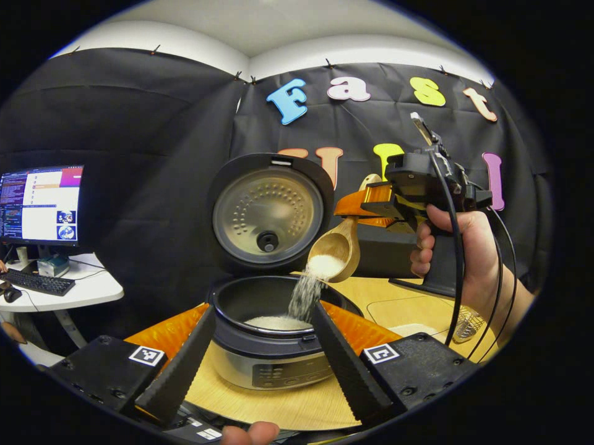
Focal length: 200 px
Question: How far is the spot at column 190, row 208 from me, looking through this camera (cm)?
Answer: The depth is 83.9 cm.

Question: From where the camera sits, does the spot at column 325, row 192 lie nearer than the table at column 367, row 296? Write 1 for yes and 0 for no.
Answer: 1

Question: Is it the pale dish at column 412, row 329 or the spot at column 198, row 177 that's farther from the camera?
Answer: The spot at column 198, row 177.

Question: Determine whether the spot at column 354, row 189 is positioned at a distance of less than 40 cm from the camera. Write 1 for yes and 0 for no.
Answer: 0

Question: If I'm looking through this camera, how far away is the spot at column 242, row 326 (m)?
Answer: Depth: 0.184 m.

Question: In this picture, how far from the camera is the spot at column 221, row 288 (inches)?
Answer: Maybe 10.7 in.

